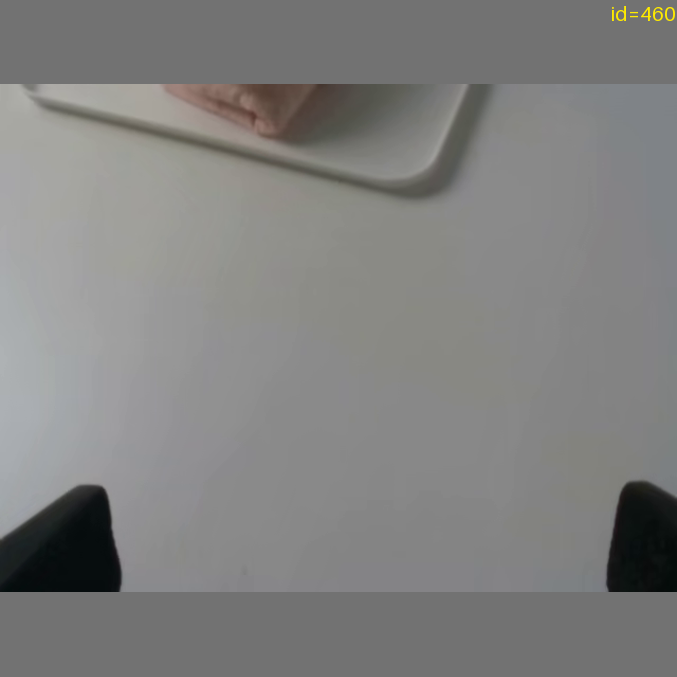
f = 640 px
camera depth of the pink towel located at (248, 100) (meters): 0.472
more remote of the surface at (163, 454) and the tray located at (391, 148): tray located at (391, 148)
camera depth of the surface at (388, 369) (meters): 0.396
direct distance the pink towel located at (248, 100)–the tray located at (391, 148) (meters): 0.110
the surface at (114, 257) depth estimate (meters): 0.438
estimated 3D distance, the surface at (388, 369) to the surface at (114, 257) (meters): 0.201
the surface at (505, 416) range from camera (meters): 0.380
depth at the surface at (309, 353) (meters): 0.402
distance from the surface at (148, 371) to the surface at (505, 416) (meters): 0.217
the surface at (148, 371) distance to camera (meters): 0.399
